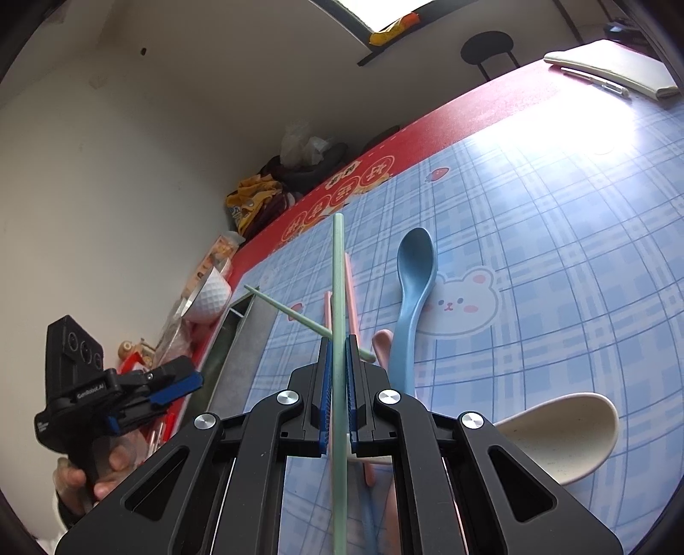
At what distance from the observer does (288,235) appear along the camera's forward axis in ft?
1.735

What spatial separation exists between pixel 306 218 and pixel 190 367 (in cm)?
37.8

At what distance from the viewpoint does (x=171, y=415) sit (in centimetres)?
43.3

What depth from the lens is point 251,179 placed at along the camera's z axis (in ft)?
3.393

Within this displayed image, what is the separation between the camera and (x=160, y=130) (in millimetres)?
902

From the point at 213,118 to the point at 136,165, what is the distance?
56.9 centimetres

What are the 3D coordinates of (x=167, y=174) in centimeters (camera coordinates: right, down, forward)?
(-74.3, -48.0, 91.0)

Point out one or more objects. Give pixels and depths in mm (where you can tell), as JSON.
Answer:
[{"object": "white spoon", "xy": [564, 431]}, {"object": "blue spoon", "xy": [413, 290], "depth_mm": 168}, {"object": "pink spoon", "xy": [383, 342], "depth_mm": 157}, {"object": "green chopstick", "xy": [339, 282], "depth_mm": 138}]

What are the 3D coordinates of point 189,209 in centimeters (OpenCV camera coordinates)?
(-62.6, -31.4, 96.4)

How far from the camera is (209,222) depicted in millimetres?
1022

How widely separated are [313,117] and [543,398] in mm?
1332

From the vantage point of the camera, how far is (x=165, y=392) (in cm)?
19.0

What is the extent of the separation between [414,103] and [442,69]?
0.713 ft

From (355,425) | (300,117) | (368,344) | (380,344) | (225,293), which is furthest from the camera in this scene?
(300,117)

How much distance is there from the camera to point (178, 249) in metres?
0.892

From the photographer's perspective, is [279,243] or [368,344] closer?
[368,344]

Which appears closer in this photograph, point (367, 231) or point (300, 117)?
point (367, 231)

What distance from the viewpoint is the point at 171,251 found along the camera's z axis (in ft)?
2.846
